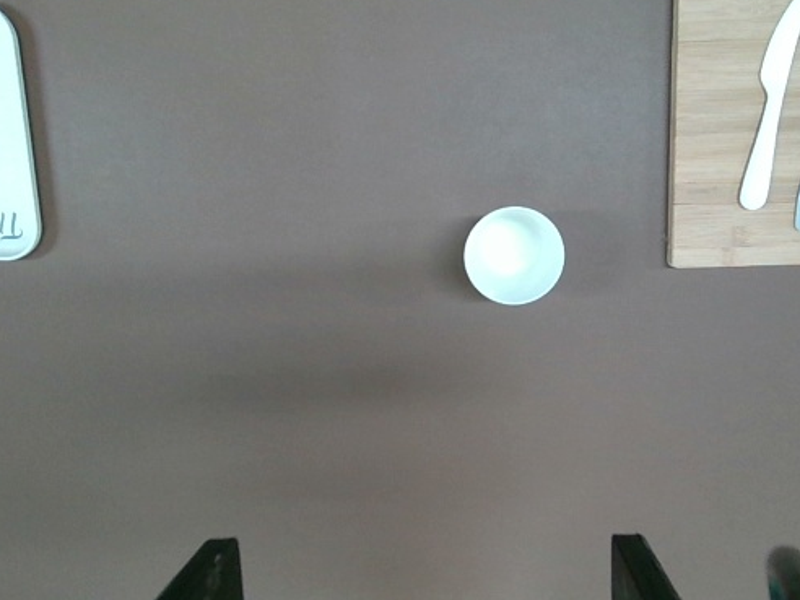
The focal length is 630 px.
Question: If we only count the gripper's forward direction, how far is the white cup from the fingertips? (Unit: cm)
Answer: about 39.7 centimeters

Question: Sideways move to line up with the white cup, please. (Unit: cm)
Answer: 5.8 centimeters right

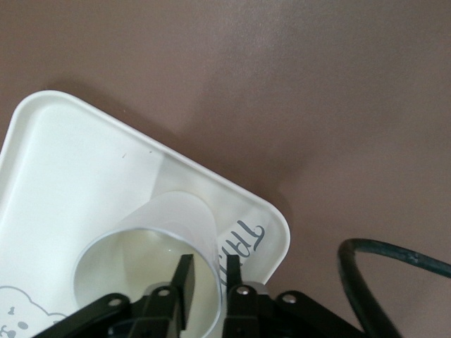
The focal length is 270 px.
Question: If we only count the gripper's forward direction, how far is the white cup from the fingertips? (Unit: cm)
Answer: about 2.6 centimeters

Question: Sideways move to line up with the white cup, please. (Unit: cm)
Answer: 5.3 centimeters left

